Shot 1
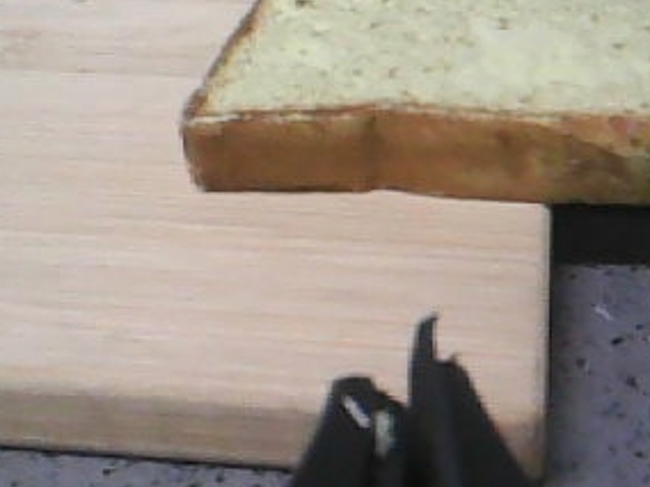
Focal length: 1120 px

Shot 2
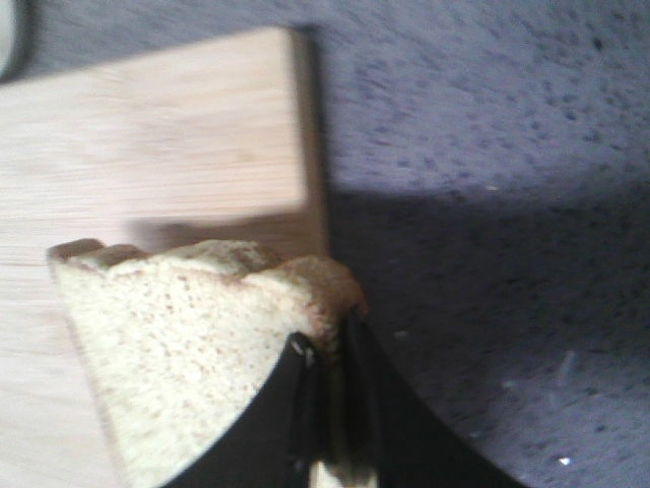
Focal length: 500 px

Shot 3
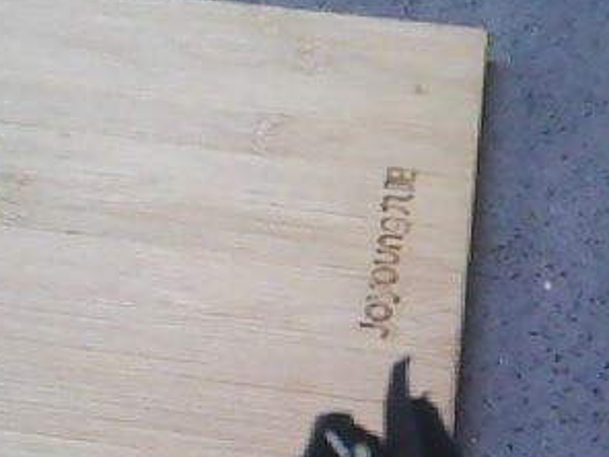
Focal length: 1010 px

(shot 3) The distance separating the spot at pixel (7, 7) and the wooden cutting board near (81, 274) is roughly 143 millimetres.
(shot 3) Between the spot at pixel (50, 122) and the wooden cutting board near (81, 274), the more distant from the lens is the spot at pixel (50, 122).
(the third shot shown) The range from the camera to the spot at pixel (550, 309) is 309 millimetres.
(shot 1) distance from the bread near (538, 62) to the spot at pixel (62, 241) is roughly 109 millimetres
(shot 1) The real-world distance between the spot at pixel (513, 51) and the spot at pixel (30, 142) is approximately 113 millimetres.
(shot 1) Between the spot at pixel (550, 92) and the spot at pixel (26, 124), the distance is 124 millimetres.
